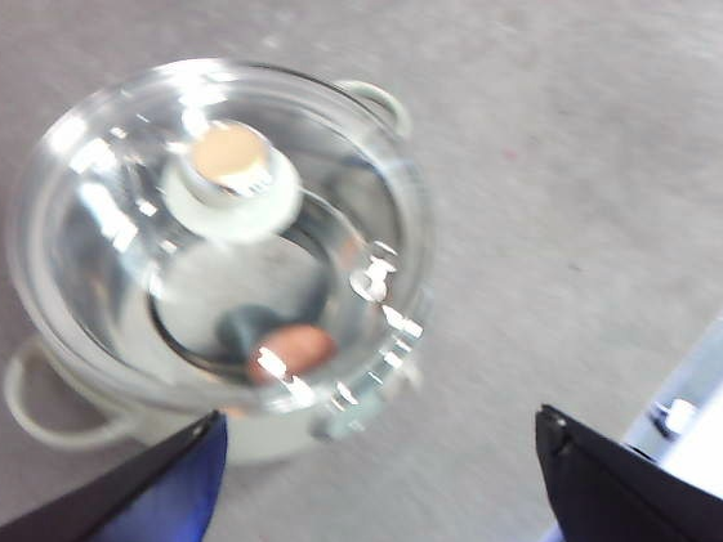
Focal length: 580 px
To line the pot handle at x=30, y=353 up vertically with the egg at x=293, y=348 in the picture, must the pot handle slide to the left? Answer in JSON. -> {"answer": "no"}
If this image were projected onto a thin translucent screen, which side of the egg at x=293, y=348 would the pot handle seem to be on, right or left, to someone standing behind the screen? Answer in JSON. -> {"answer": "right"}
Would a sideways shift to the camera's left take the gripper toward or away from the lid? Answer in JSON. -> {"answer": "toward"}
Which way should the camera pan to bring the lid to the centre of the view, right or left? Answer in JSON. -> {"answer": "left"}
